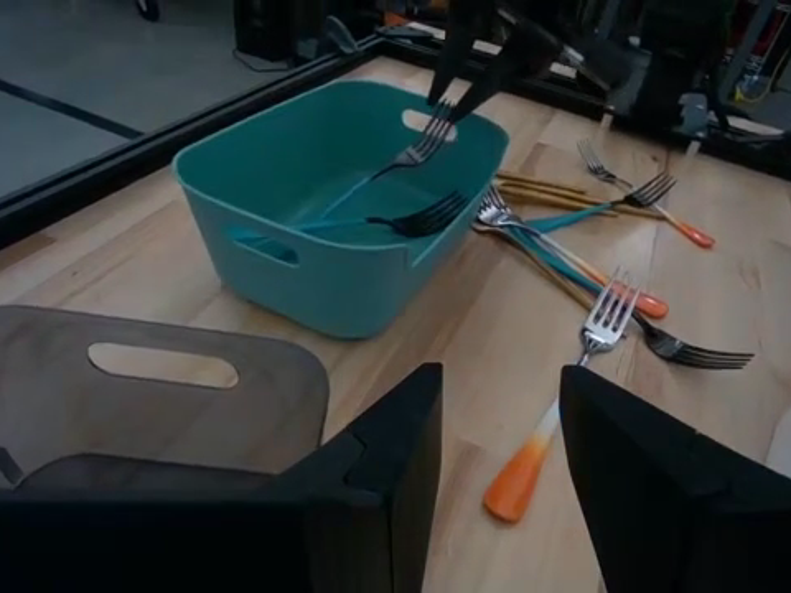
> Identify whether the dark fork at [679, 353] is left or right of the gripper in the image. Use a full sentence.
Compared with the jaws, the dark fork at [679, 353] is off to the right.
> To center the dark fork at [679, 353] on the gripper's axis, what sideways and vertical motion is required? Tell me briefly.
Go 13 cm right and 10 cm down.
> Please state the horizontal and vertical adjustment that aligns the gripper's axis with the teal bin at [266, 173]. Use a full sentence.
Before approaching the teal bin, the arm must first move 14 cm left and 1 cm up.
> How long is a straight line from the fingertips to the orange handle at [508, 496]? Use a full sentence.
Distance from the claw tips to the orange handle at [508, 496] is estimated at 17 cm.
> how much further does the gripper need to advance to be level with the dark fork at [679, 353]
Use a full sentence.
Measured along the approach axis, the fingertips are short of the dark fork at [679, 353] by 23 cm.
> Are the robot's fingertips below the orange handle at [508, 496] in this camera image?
No.
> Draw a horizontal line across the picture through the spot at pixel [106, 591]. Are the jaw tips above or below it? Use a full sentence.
The jaw tips appear above the spot at pixel [106, 591] in the picture.
